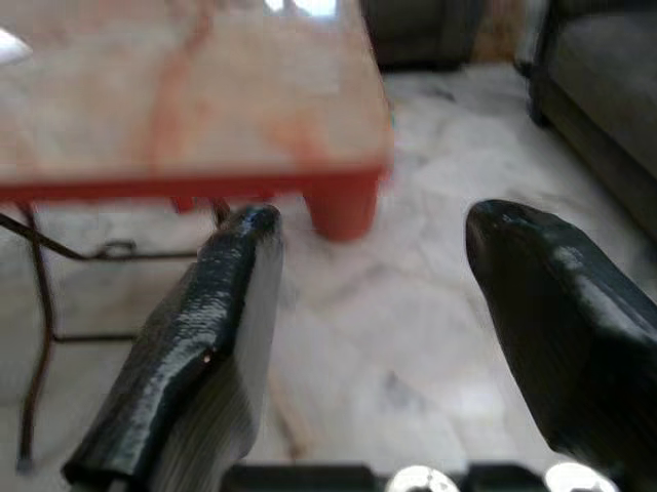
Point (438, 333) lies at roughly 0.999 m from the camera.
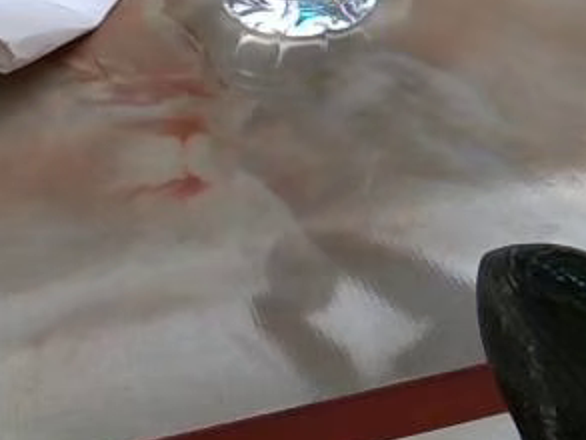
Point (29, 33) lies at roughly 0.214 m from the camera.
